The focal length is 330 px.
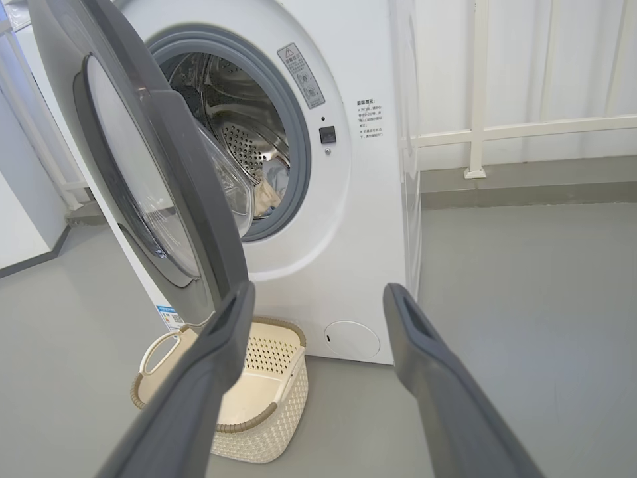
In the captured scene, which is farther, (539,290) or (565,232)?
(565,232)

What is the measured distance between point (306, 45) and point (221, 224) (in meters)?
0.26

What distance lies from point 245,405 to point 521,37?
3.928 ft

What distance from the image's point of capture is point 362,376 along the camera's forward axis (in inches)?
23.84

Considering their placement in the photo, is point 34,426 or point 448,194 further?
point 448,194

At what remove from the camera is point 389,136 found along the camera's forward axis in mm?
394

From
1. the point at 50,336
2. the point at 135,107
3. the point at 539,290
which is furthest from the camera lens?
the point at 50,336

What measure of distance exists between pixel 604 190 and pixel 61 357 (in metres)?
1.61

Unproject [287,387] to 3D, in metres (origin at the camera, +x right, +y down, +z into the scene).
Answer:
(-0.045, 0.214, 0.471)

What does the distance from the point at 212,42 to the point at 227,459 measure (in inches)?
23.82

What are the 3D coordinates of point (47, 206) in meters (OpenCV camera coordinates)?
(-1.217, -0.145, 1.400)

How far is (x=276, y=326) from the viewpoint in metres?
0.60

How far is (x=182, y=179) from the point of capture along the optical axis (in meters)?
0.22

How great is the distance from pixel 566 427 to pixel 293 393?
39.5cm

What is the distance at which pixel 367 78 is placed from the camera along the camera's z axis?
36.8 centimetres

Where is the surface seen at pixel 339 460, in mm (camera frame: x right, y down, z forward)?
(31, 327, 480)

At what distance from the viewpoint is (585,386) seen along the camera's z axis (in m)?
0.51

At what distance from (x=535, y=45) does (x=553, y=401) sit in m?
0.96

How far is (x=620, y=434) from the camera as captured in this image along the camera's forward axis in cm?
43.8

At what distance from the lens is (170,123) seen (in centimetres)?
20.2

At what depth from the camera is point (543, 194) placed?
3.459 feet

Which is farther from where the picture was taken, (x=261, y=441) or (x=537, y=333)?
(x=537, y=333)

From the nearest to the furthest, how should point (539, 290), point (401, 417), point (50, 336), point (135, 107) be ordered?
point (135, 107) → point (401, 417) → point (539, 290) → point (50, 336)
